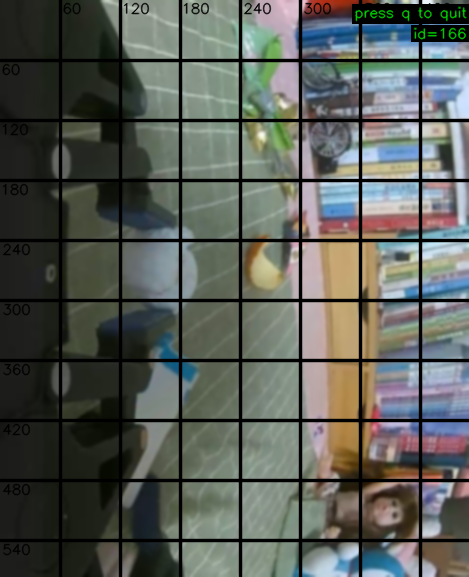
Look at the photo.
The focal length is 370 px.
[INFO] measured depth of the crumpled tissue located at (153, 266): 13.2 cm
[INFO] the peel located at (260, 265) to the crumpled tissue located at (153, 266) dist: 23.0 cm
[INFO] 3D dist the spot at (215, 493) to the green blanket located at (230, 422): 7.2 cm
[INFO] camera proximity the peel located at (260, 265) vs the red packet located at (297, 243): the peel
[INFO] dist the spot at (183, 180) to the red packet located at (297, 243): 19.0 cm
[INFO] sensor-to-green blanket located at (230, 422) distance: 33.2 cm
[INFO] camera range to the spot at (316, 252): 56.7 cm
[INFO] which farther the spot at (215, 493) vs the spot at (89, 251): the spot at (215, 493)
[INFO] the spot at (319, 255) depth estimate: 58.1 cm
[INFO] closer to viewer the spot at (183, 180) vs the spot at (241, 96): the spot at (183, 180)
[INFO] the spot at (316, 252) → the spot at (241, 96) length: 30.5 cm
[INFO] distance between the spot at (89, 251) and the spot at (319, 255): 45.0 cm
